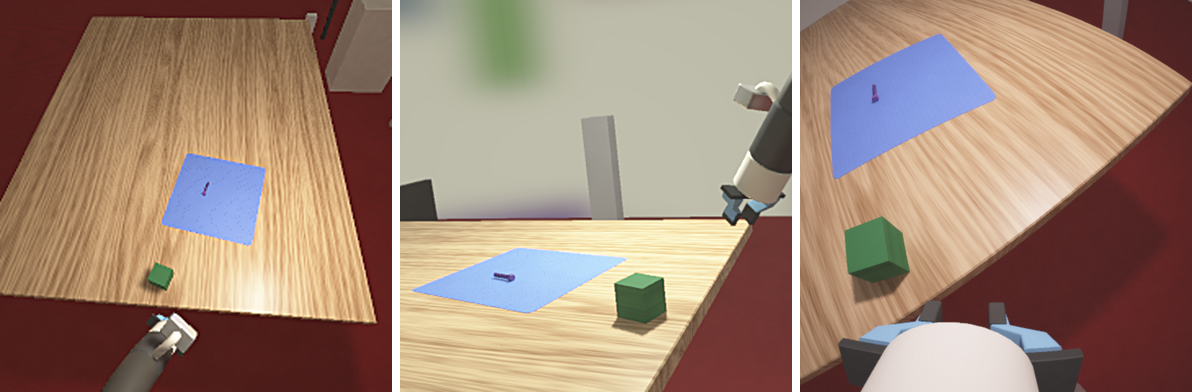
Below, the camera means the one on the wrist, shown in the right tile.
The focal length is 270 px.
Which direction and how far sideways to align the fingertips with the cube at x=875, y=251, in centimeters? left: 9.6 cm
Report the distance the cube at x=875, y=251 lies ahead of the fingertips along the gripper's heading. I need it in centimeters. ~10.5 cm
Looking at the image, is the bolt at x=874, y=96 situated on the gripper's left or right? left
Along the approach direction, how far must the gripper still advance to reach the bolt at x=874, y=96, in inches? ~11.8 in
